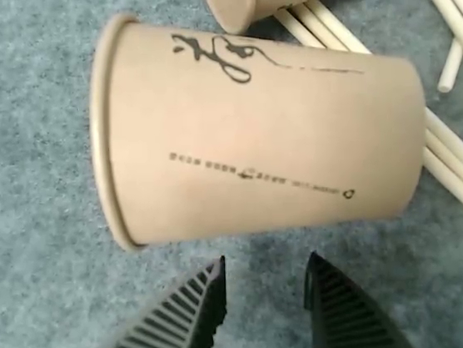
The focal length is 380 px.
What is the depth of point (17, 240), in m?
0.156
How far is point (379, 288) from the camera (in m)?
0.139
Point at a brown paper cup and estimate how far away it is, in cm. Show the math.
Pixel: (260, 138)
Edge pixels: (90, 131), (424, 131)
Size in pixels = 424 - 90 = 334 px
Real size: about 8.3 cm
Depth = focal length * real size / size in pixels = 380 * 8.3 / 334 = 9.4 cm
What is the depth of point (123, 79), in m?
0.089
